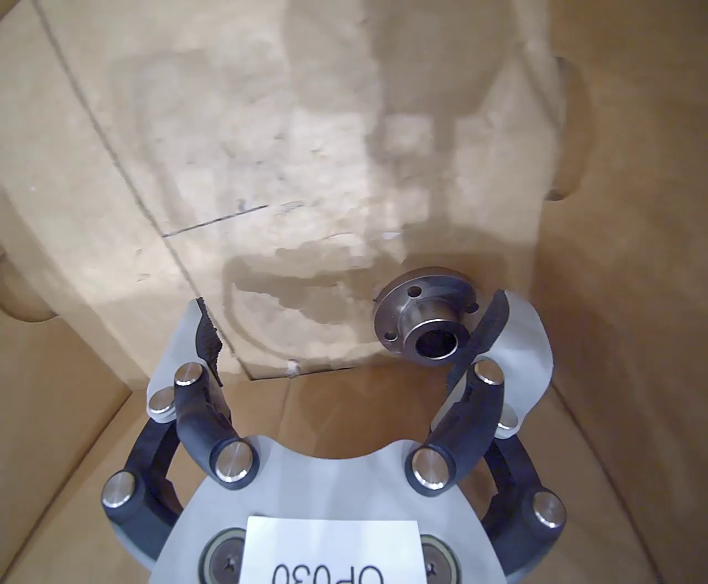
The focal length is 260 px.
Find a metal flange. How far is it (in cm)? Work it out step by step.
Location: (423, 323)
Edges: (408, 359), (439, 267)
Span in pixels = √((439 - 408)² + (359 - 267)²) = 97 px
Physical span ≈ 4.8 cm
Depth = focal length × physical span / span in pixels = 260 × 4.8 / 97 = 12.9 cm
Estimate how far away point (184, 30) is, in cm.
8.6
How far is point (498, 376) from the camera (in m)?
0.072
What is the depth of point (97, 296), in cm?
15.8
